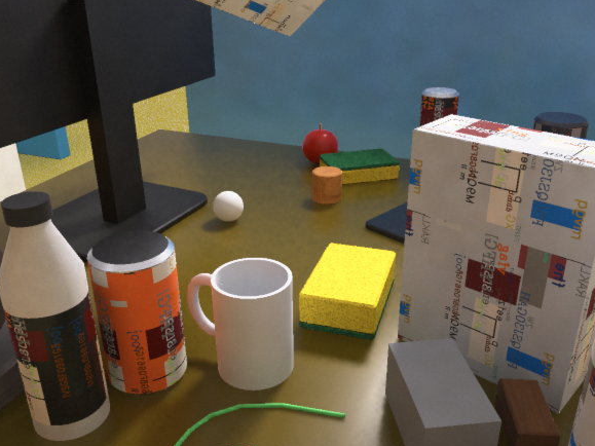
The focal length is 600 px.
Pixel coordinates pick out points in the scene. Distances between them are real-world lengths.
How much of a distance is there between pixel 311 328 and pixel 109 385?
0.617 feet

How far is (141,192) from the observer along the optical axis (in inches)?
31.43

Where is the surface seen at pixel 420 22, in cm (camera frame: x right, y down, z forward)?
(21.1, -34.4, 104.0)

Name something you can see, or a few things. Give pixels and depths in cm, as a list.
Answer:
- sponge (347, 291): 56.4 cm
- mug (249, 321): 46.7 cm
- cylinder (327, 185): 83.2 cm
- block (526, 421): 42.3 cm

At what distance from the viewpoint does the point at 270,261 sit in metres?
0.512

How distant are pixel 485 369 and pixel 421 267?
0.098m

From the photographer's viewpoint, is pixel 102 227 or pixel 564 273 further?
pixel 102 227

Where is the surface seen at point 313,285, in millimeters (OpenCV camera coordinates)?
(16, 59, 574)

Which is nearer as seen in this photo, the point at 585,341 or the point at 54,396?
the point at 54,396

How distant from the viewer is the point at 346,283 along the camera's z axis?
22.73 inches

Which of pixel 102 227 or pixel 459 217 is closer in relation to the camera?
pixel 459 217

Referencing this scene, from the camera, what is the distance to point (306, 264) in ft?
2.261

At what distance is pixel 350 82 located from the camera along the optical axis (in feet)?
3.712

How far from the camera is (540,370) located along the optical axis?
467 millimetres

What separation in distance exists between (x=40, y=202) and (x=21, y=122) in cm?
29.7

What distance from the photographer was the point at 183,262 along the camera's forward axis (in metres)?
0.696

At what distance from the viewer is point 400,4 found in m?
1.042

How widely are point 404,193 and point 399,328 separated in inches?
14.14
